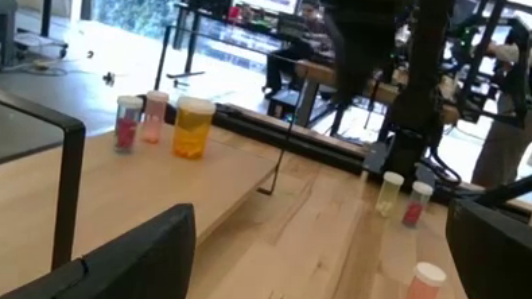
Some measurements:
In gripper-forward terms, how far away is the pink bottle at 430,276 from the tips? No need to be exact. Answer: 0.23 metres in the pointing direction.
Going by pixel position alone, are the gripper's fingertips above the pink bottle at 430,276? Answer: Yes.
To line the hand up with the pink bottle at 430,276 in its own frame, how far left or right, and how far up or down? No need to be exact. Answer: Move 0.12 metres to the right and 0.18 metres down.
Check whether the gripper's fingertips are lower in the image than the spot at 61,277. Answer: No.
